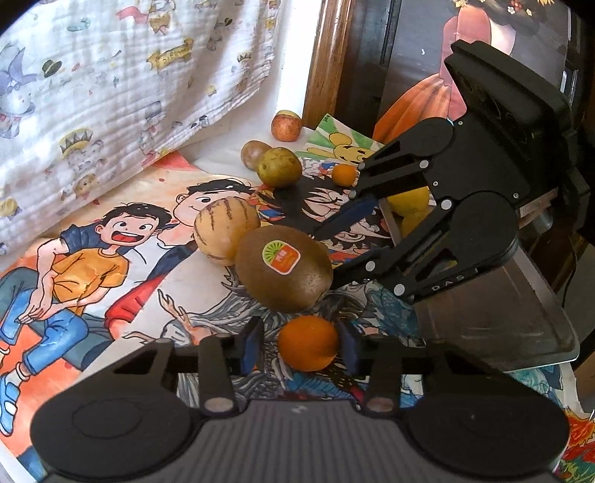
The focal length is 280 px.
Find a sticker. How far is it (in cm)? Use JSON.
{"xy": [279, 255], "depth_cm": 15.6}
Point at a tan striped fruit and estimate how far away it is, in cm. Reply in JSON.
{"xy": [222, 223], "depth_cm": 18.2}
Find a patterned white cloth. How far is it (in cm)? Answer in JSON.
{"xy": [106, 86], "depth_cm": 15.8}
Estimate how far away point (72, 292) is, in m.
0.151
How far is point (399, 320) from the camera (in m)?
0.187
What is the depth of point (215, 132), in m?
0.408
